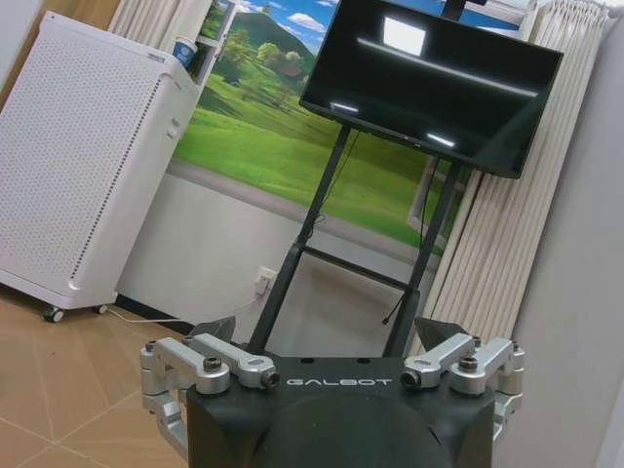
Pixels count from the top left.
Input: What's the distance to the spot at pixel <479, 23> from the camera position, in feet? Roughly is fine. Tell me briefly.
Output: 6 feet.
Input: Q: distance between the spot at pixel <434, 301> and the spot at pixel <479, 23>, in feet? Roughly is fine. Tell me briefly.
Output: Estimated: 5 feet.
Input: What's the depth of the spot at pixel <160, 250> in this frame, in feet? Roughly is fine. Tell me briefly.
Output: It's 6 feet away.
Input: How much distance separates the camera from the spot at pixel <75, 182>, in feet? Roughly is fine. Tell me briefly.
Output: Around 5 feet.
